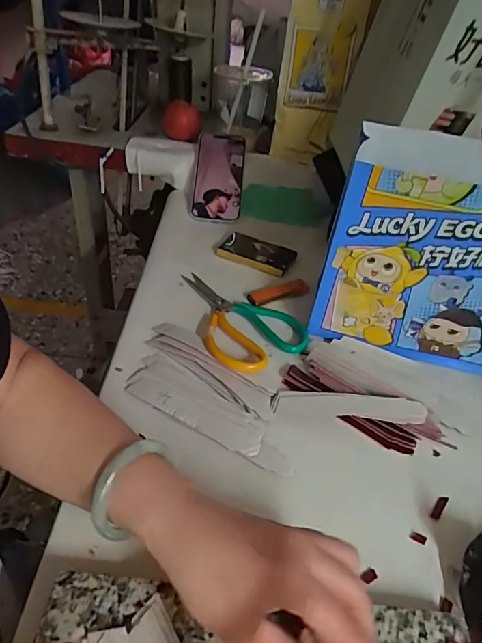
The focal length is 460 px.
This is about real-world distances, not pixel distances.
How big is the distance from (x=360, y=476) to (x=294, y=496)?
0.203 ft

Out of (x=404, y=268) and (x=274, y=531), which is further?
(x=404, y=268)

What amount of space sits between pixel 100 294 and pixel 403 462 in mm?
988

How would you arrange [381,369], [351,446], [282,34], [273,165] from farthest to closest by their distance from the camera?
[282,34]
[273,165]
[381,369]
[351,446]

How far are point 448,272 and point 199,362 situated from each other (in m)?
0.266

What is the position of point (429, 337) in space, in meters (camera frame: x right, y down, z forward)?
(0.204, 0.017, 0.492)

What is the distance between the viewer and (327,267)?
46.8cm

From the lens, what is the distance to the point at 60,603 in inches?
11.64

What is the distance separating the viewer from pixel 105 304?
122.9 cm

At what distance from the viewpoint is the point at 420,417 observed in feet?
1.392

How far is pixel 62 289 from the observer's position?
1691 mm

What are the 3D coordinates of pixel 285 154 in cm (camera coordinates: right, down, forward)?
(7.6, -28.8, 79.1)

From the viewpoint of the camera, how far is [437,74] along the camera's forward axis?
0.395 metres

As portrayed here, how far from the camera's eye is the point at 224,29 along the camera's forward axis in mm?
1121

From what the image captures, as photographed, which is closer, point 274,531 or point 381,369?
point 274,531

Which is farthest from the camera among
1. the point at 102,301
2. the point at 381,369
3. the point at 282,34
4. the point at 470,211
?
the point at 102,301

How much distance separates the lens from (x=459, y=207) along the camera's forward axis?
0.383 m

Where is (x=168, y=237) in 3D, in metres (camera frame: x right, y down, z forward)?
(-0.109, -0.126, 0.683)

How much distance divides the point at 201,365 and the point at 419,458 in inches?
9.09

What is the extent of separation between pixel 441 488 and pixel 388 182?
0.881 feet

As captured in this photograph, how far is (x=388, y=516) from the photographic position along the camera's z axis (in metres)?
0.378

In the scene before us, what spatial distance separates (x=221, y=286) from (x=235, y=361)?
150 millimetres

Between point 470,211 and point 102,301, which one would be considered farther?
point 102,301
